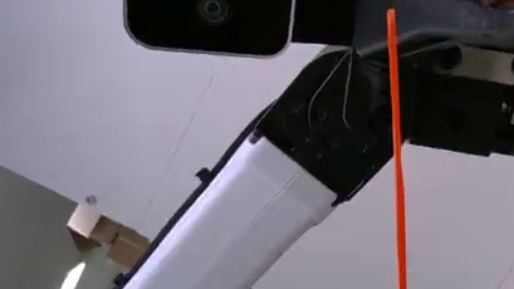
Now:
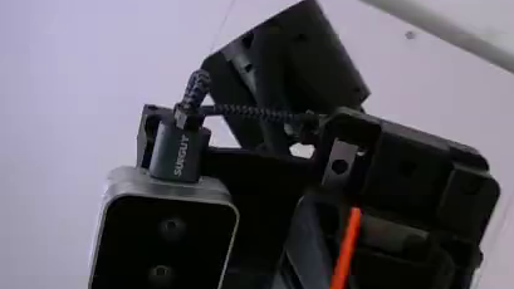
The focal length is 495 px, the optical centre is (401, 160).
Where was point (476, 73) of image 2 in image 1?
out of view
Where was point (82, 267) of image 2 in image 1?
[146, 137]
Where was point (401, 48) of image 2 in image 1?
out of view
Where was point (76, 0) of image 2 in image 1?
out of view
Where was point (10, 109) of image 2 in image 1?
out of view
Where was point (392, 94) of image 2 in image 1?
out of view
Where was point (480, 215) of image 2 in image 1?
moved
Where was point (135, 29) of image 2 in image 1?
out of view
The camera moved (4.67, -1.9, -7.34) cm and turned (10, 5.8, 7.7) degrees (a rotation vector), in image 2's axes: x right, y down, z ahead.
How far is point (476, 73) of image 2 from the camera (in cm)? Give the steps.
In image 1: out of view, so can't triangulate
Estimated depth ≈ 92.6 cm
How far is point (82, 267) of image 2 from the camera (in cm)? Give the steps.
In image 1: (146, 137)
Lens distortion: small
Corrected for the turn = (146, 137) rotated by (-10, -5.8, -7.7) degrees = (80, 266)
Disparity in x = 80 - 82 = -2 px, too small to triangulate
Estimated depth ≈ 81.0 cm
